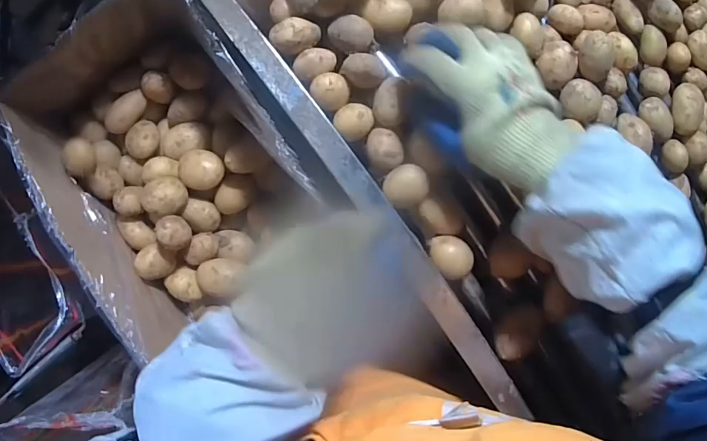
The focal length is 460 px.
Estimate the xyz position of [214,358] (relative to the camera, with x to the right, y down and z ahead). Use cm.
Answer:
(-9.3, 9.6, 29.2)

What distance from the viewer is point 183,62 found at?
0.514 meters

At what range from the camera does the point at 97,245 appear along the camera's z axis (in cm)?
45.0

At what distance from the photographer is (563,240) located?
1.009ft

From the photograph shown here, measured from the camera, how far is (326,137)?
0.383 meters

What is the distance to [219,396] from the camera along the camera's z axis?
0.274 meters

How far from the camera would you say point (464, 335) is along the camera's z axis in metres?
0.394

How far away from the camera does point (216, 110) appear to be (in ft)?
1.762

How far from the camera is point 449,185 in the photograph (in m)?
0.443

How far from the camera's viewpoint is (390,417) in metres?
0.321

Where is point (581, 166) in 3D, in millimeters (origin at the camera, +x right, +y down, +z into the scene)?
(157, -34, 281)

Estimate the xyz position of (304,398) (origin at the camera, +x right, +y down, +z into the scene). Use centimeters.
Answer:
(-3.2, 12.4, 29.7)
